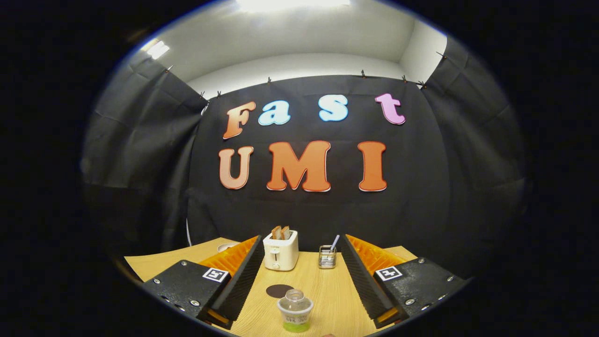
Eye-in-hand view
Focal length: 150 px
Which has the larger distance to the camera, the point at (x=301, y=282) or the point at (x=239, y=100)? the point at (x=239, y=100)
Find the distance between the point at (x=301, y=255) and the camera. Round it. 59 cm
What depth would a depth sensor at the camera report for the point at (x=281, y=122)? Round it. 91 cm
